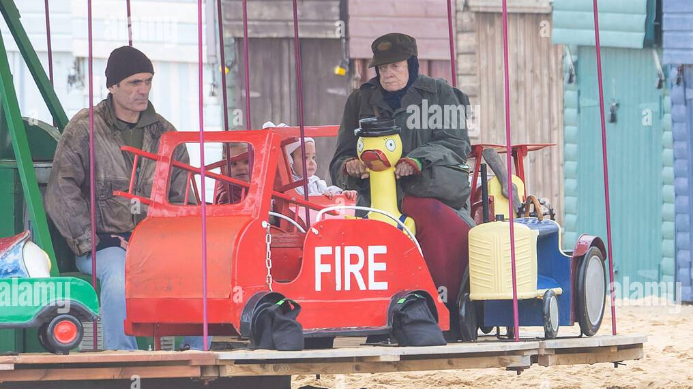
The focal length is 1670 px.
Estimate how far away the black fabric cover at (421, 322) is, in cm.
823.4
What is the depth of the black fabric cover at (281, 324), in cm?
804.7
